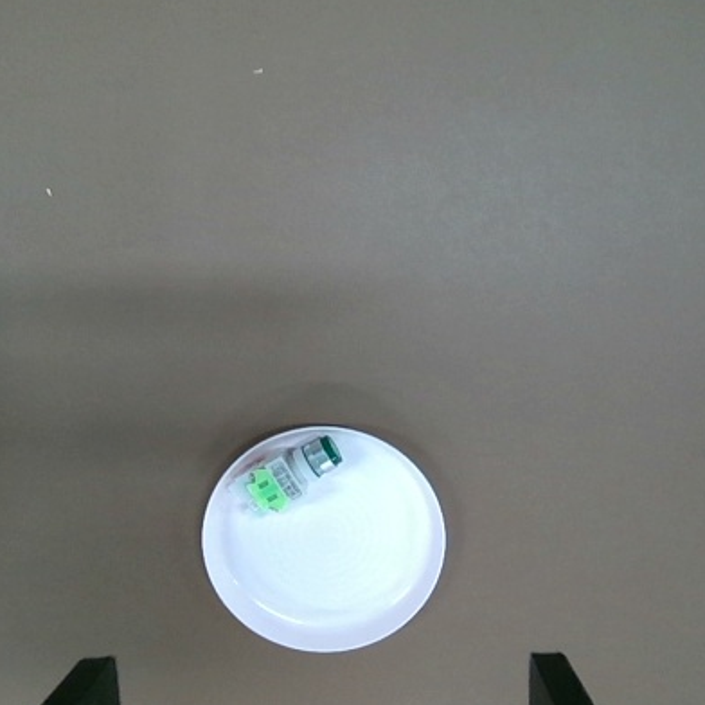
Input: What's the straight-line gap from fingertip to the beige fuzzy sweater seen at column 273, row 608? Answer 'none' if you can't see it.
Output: none
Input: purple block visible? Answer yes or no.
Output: No.
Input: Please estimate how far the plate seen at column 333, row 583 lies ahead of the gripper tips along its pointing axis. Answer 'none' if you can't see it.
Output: ~0.377 meters.
